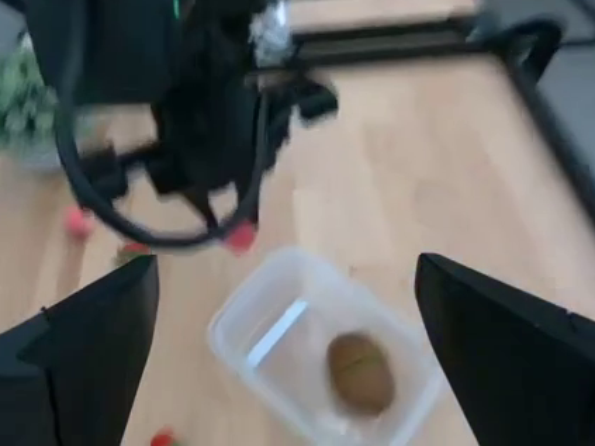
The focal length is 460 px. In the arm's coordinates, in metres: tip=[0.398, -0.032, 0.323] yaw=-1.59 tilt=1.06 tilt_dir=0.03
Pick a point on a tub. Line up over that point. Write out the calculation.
Tub: at (332, 348)
Spot straight below the gripper: below the image
Gap right in the image ≈ 0.037 m
Gap up in the image ≈ 0.091 m
Image right, in the arm's axes = (cos(yaw), sin(yaw)) = (cos(-1.59), sin(-1.59)) = (-0.019, -1.000)
Image up, in the arm's axes = (-sin(yaw), cos(yaw)) = (1.000, -0.019)
Move = gap right × image right + gap up × image up = 0.037 × (-0.019, -1.000) + 0.091 × (1.000, -0.019) = (0.090, -0.039) m
New position = tip + move = (0.398, -0.032) + (0.090, -0.039) = (0.488, -0.071) m
Length of the move = √(0.090² + (-0.039)²) = 0.098 m
Lined up already (within 0.02 m)? 0.098 ≥ 0.02, so no
